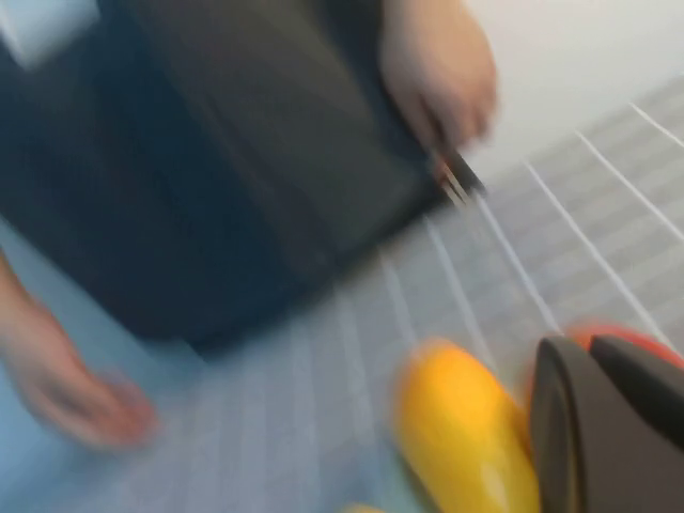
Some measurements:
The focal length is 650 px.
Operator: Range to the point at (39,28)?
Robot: 48.5 cm
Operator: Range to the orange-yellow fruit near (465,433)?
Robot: 31.9 cm
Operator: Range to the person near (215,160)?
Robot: 52.0 cm
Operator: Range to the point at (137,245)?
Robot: 56.0 cm
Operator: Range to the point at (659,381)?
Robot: 9.8 cm
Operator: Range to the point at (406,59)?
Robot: 50.7 cm
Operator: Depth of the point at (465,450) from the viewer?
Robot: 31.5 cm
